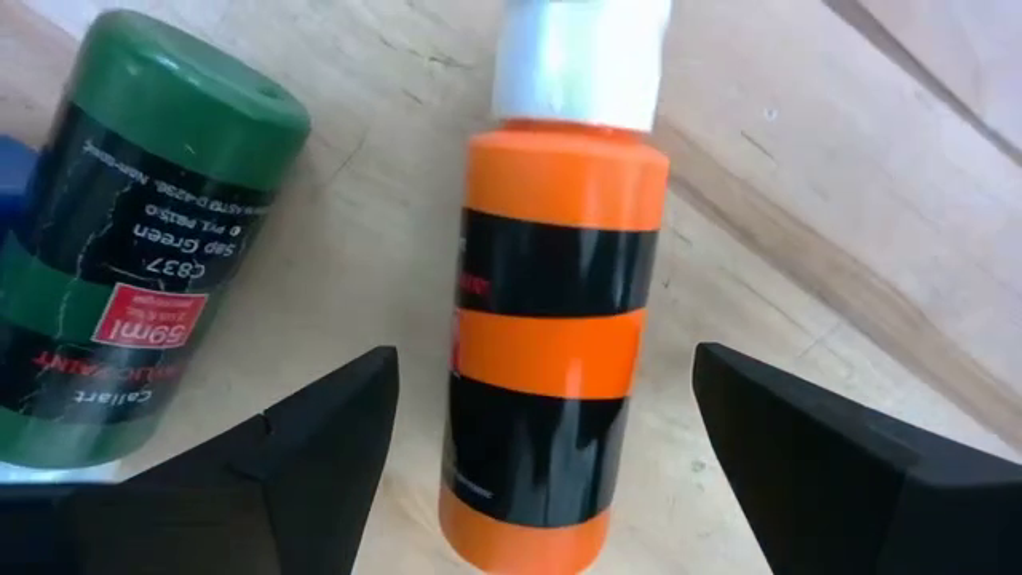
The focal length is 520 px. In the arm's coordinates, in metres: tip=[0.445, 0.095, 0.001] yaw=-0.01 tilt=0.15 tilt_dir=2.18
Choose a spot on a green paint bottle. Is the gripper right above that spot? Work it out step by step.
Green paint bottle: pixel (179, 134)
Where the gripper would land: (558, 371)
Error right in the image ≈ -0.056 m
Error up in the image ≈ 0.046 m
Image right, in the arm's axes = (cos(yaw), sin(yaw)) = (cos(-0.01), sin(-0.01)) = (1.000, -0.010)
Image up, in the arm's axes = (-sin(yaw), cos(yaw)) = (0.010, 1.000)
Move = error right × image right + error up × image up = -0.056 × (1.000, -0.010) + 0.046 × (0.010, 1.000) = (-0.056, 0.047) m
Target = tip + move = (0.445, 0.095) + (-0.056, 0.047) = (0.389, 0.142) m
Length of the move = √((-0.056)² + 0.047²) = 0.073 m
Lined up (within 0.02 m)? 0.073 ≥ 0.02, so no
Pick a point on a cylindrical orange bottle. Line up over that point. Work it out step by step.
Cylindrical orange bottle: pixel (566, 170)
Where the gripper would land: (558, 371)
Error right in the image ≈ 0.001 m
Error up in the image ≈ 0.041 m
Image right, in the arm's axes = (cos(yaw), sin(yaw)) = (cos(-0.01), sin(-0.01)) = (1.000, -0.010)
Image up, in the arm's axes = (-sin(yaw), cos(yaw)) = (0.010, 1.000)
Move = error right × image right + error up × image up = 0.001 × (1.000, -0.010) + 0.041 × (0.010, 1.000) = (0.001, 0.041) m
Target = tip + move = (0.445, 0.095) + (0.001, 0.041) = (0.446, 0.136) m
Length of the move = √(0.001² + 0.041²) = 0.041 m
Lined up to begin with (within 0.02 m)? 0.041 ≥ 0.02, so no
